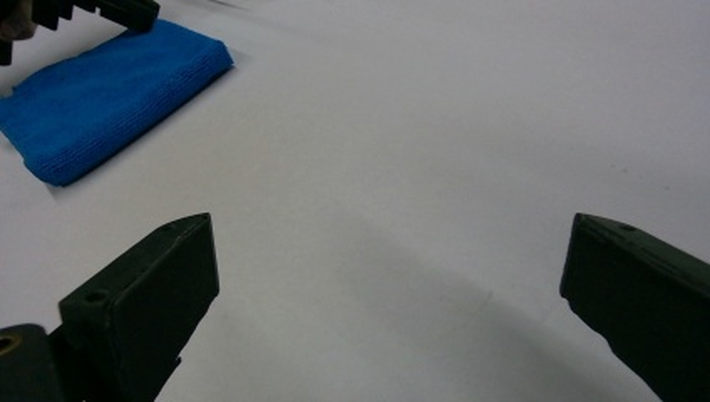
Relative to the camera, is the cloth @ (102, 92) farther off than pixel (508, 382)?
Yep.
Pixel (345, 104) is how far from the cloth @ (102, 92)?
I get 19 cm.
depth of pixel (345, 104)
The depth is 22 cm.
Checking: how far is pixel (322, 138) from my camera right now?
Looks like 20 cm.
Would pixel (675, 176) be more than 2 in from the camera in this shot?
Yep.
